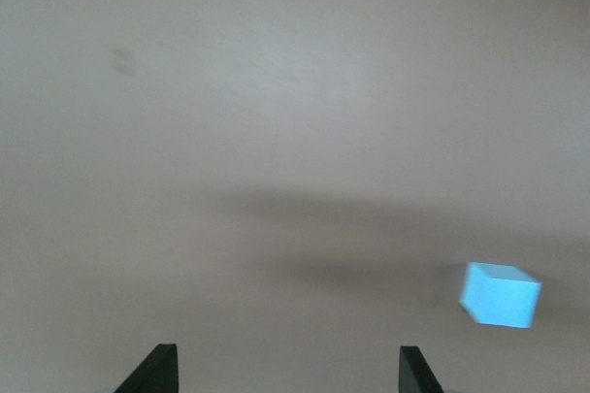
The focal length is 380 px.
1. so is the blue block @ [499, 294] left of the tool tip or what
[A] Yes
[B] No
B
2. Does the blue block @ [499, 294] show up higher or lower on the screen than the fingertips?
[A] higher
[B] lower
A
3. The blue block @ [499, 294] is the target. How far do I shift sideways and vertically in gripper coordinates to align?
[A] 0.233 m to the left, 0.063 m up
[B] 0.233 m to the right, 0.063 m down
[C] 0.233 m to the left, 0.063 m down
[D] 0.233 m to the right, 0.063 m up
B
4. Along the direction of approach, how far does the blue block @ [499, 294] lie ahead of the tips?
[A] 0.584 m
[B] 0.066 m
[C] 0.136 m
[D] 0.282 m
D
